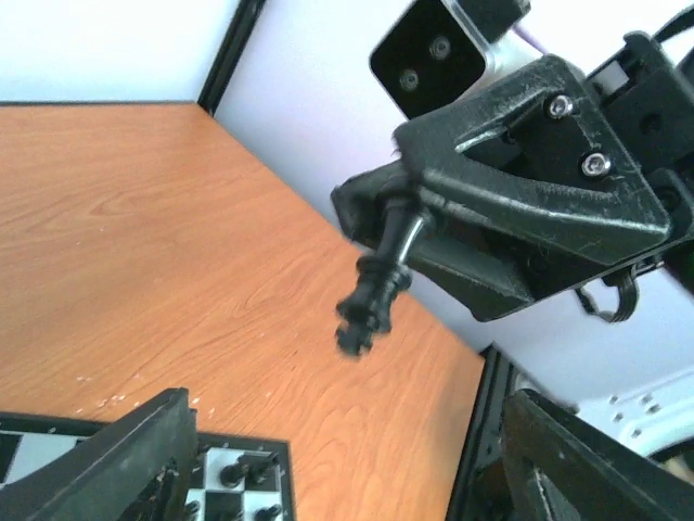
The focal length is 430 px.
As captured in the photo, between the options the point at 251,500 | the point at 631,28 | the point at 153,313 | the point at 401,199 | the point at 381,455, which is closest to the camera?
the point at 401,199

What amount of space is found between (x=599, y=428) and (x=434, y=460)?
183 millimetres

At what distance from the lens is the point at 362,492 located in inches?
16.40

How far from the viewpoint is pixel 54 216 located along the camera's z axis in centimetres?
44.3

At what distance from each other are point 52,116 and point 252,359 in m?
0.421

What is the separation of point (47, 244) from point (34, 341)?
0.114 meters

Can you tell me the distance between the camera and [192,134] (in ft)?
2.361

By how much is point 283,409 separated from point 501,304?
337 mm

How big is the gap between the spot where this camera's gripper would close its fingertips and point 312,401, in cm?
38.6

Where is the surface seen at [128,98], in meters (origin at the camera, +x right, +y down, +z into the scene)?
(-0.366, -0.278, 0.715)

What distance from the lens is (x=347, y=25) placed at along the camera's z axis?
0.722 m

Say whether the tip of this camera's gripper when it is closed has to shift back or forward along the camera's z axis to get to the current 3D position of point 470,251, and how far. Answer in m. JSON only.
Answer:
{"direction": "forward", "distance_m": 0.044}

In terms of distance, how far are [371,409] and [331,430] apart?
2.76 inches

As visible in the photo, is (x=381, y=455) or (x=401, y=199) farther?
(x=381, y=455)

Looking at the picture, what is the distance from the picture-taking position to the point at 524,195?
0.104 metres

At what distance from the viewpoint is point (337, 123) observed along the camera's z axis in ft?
2.569

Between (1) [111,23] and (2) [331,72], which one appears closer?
(1) [111,23]

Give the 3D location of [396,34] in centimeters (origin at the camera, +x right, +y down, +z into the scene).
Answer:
(2.2, -9.6, 17.7)

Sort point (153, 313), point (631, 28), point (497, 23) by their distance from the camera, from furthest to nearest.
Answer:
1. point (631, 28)
2. point (153, 313)
3. point (497, 23)

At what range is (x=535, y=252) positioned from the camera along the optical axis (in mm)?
148

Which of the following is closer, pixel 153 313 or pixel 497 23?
pixel 497 23

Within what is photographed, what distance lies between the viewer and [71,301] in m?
0.387

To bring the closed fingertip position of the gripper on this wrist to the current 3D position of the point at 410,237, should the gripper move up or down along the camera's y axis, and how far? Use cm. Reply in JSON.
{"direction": "up", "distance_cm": 4.0}

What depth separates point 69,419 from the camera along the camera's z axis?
1.003 feet

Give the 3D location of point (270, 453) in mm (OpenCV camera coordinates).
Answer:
(-65, 169, 374)

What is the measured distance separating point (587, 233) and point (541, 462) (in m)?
0.061

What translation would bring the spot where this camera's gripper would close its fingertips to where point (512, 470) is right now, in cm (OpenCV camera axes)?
(3.7, 1.3, 0.1)
